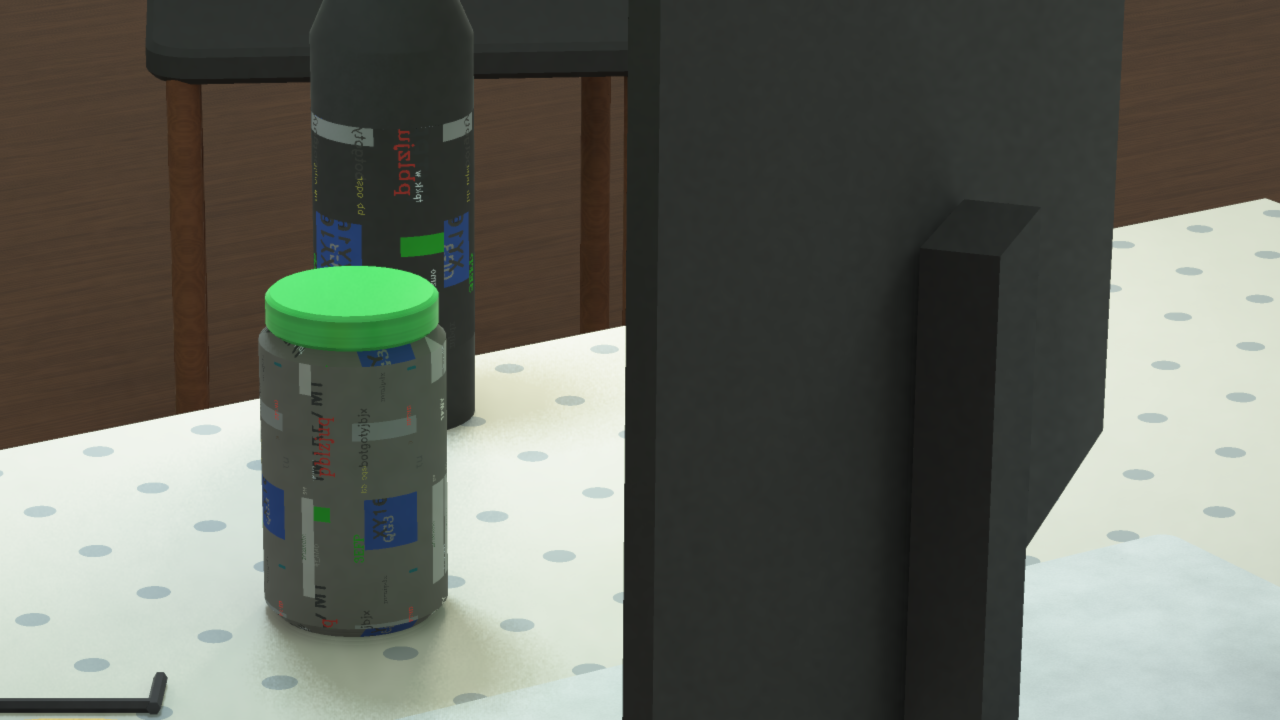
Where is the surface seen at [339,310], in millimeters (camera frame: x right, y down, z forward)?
(-121, -20, 1596)

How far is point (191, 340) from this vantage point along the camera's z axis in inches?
130.91

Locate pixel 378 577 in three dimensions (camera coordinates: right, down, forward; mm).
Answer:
(-107, 89, 1622)

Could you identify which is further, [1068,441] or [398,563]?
[398,563]

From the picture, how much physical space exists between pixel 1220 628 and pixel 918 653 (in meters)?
0.429

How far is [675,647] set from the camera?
100.3cm

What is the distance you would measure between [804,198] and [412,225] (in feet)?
2.529

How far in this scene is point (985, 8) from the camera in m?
1.258

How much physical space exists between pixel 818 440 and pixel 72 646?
1.926ft

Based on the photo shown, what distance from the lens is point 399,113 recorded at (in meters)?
1.811

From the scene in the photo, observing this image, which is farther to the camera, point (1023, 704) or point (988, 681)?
point (1023, 704)

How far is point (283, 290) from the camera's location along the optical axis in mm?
1619

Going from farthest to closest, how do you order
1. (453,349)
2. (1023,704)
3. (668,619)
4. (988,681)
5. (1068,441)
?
(453,349) → (1023,704) → (1068,441) → (988,681) → (668,619)

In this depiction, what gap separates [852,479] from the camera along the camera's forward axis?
116.0cm

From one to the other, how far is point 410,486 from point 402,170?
0.247 metres

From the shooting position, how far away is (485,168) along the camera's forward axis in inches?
179.76

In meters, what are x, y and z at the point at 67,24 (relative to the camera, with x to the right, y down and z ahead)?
(-0.749, -0.439, 5.185)

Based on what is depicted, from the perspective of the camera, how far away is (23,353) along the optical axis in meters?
3.930

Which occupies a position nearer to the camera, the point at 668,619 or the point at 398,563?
the point at 668,619

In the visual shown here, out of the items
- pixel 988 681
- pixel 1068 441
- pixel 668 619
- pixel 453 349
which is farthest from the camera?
pixel 453 349

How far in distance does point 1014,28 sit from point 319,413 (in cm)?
41.1

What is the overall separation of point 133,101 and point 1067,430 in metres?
3.467

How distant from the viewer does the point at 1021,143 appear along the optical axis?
133.2cm
